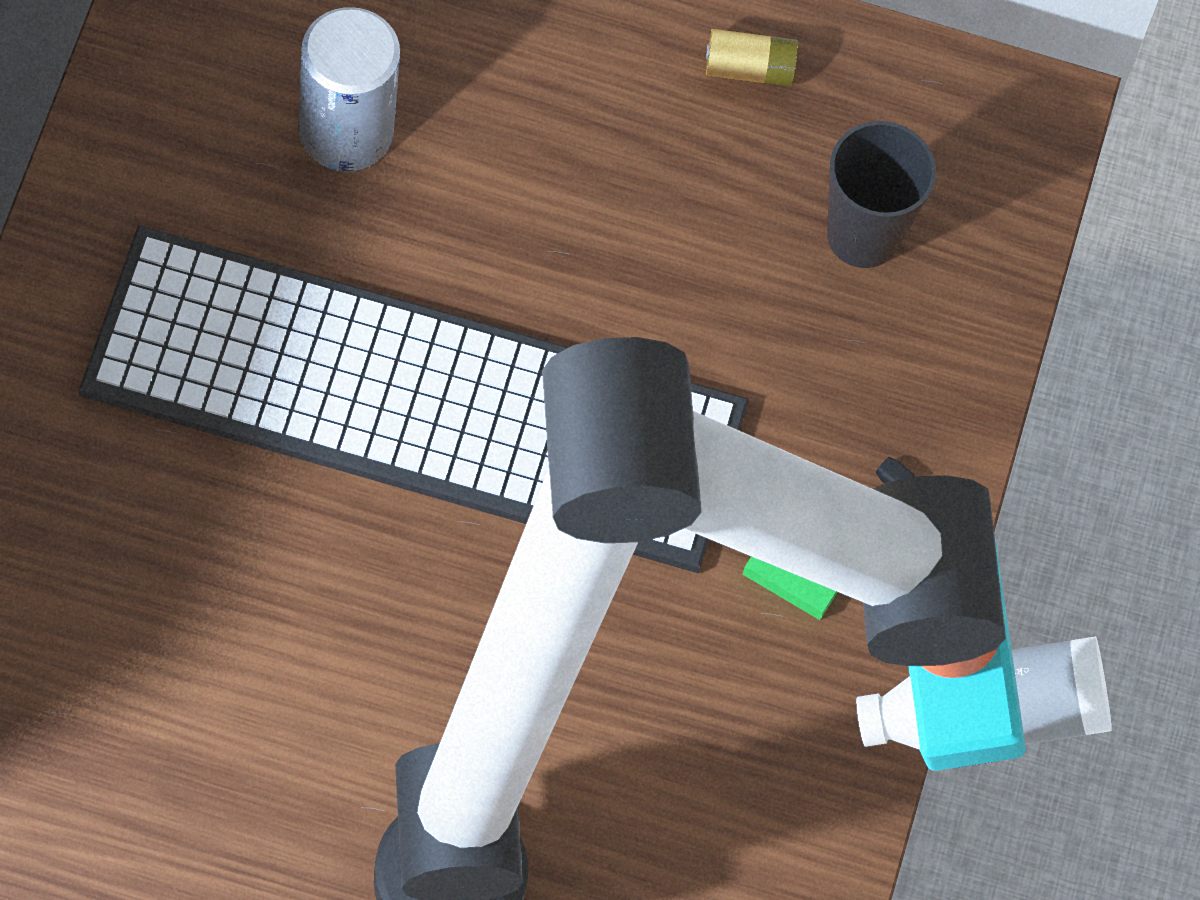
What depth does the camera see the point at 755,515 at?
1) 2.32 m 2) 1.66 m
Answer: 1) 2.32 m
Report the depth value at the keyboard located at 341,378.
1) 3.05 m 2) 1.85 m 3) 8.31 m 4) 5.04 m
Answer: 1) 3.05 m
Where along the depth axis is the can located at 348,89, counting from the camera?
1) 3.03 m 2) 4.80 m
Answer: 1) 3.03 m
